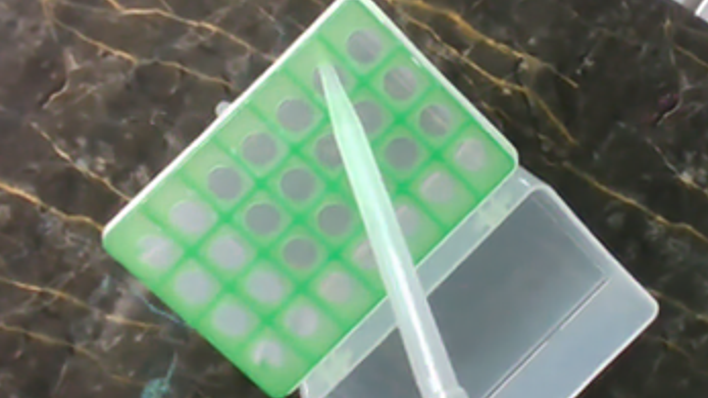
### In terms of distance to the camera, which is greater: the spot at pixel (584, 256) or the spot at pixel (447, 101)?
The spot at pixel (584, 256).

